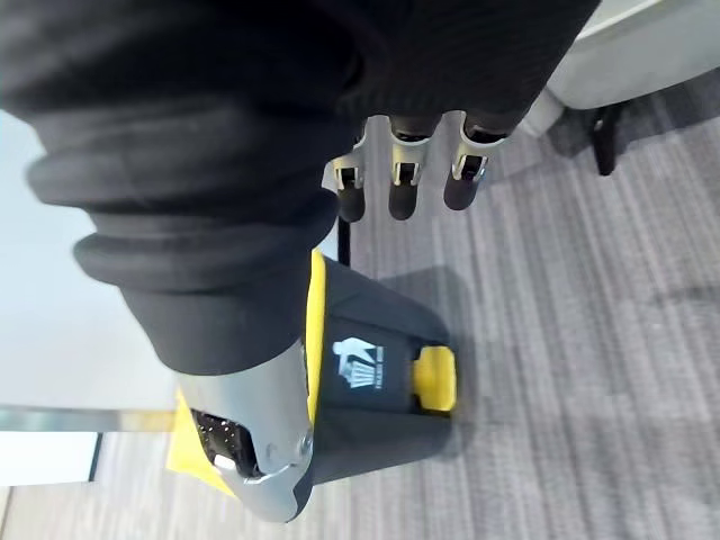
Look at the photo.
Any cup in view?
no
distance camera the trash can at (371, 384)
Depth: 0.484 m.
